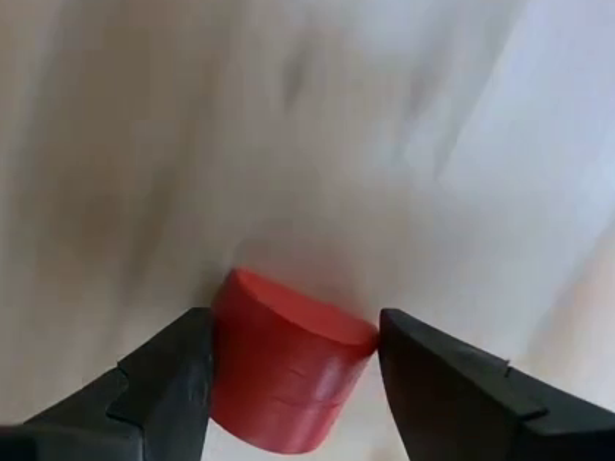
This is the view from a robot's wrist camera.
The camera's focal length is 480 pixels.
1. The small red block at (x=289, y=373): offset from the fingertips, in the hand frame? Tell me briefly.
Travel 0.1 in to the left, 0.1 in down and 0.5 in back.
